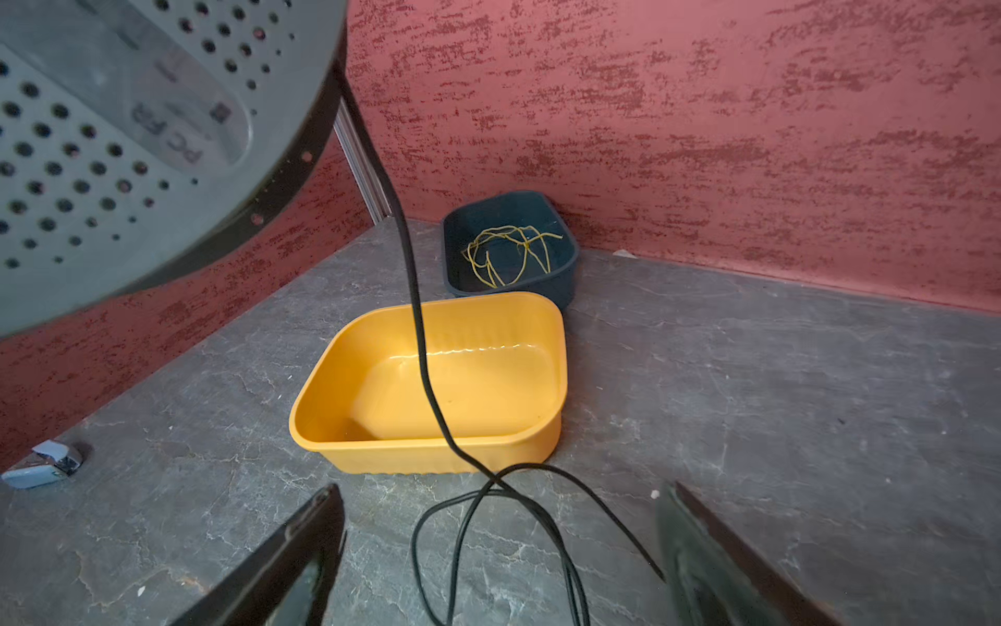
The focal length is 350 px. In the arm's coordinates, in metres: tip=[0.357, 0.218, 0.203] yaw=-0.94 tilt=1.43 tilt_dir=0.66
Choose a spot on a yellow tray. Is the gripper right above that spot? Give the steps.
Yellow tray: at (363, 418)
Going straight down, the gripper lands: below the picture
Gap right in the picture ≈ -0.178 m
Gap up in the picture ≈ 0.192 m
Picture right, in the arm's axes = (cos(yaw), sin(yaw)) = (cos(-0.94), sin(-0.94)) = (0.590, -0.808)
Picture up, in the arm's axes = (-sin(yaw), cos(yaw)) = (0.808, 0.590)
Move = gap right × picture right + gap up × picture up = -0.178 × (0.590, -0.808) + 0.192 × (0.808, 0.590) = (0.050, 0.257) m
Goal = tip + move = (0.357, 0.218) + (0.050, 0.257) = (0.407, 0.475) m
Length of the move = √(0.050² + 0.257²) = 0.262 m
Lined up (within 0.02 m)? 0.262 ≥ 0.02, so no
